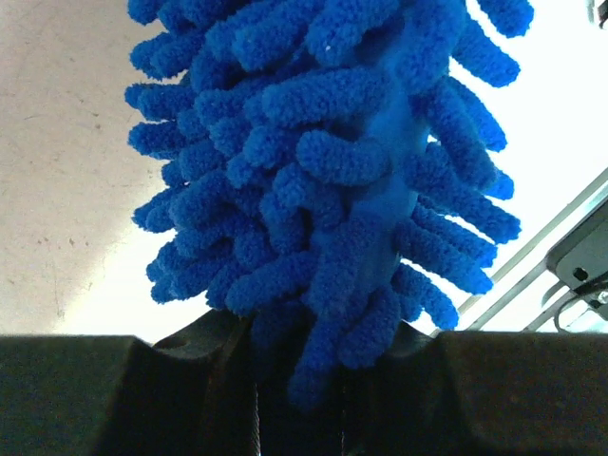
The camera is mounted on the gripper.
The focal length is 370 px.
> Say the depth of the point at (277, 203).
around 7.8 cm
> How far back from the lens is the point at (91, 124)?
around 20.7 cm
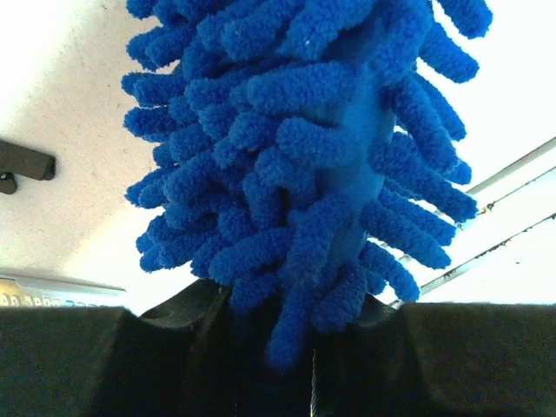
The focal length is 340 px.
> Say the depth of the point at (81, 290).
around 29.0 cm
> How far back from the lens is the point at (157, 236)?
around 9.5 cm
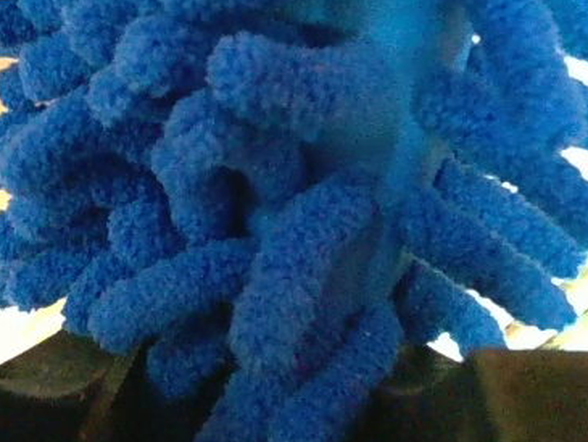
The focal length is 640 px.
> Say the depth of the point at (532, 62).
around 7.2 cm
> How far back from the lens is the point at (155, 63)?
around 7.0 cm
